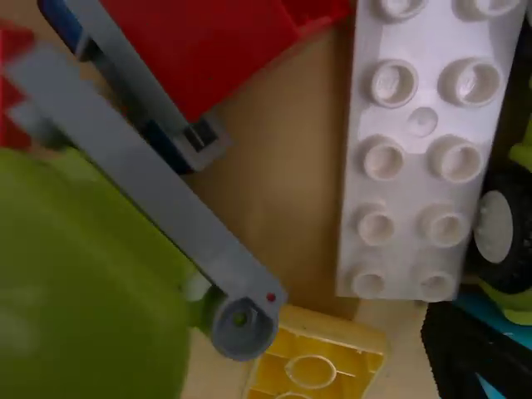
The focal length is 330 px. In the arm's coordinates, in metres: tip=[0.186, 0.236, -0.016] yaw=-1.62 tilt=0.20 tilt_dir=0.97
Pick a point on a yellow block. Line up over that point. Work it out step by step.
Yellow block: pixel (319, 353)
Spot straight below the gripper: (274, 320)
Gap right in the image ≈ 0.014 m
Gap up in the image ≈ -0.005 m
Image right, in the arm's axes = (cos(yaw), sin(yaw)) = (cos(-1.62), sin(-1.62)) = (-0.049, -0.999)
Image up, in the arm's axes = (-sin(yaw), cos(yaw)) = (0.999, -0.049)
Move = gap right × image right + gap up × image up = 0.014 × (-0.049, -0.999) + (-0.005) × (0.999, -0.049) = (-0.006, -0.014) m
Target = tip + move = (0.186, 0.236) + (-0.006, -0.014) = (0.180, 0.222) m
Length of the move = √((-0.006)² + (-0.014)²) = 0.015 m
Lined up to begin with (within 0.02 m)? 0.015 < 0.02, so yes
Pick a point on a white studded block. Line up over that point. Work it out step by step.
White studded block: pixel (416, 158)
Spot straight below the gripper: (274, 320)
Gap right in the image ≈ 0.034 m
Gap up in the image ≈ 0.049 m
Image right, in the arm's axes = (cos(yaw), sin(yaw)) = (cos(-1.62), sin(-1.62)) = (-0.049, -0.999)
Image up, in the arm's axes = (-sin(yaw), cos(yaw)) = (0.999, -0.049)
Move = gap right × image right + gap up × image up = 0.034 × (-0.049, -0.999) + 0.049 × (0.999, -0.049) = (0.047, -0.036) m
Target = tip + move = (0.186, 0.236) + (0.047, -0.036) = (0.233, 0.200) m
Length of the move = √(0.047² + (-0.036)²) = 0.059 m
Lined up to begin with (within 0.02 m)? 0.059 ≥ 0.02, so no
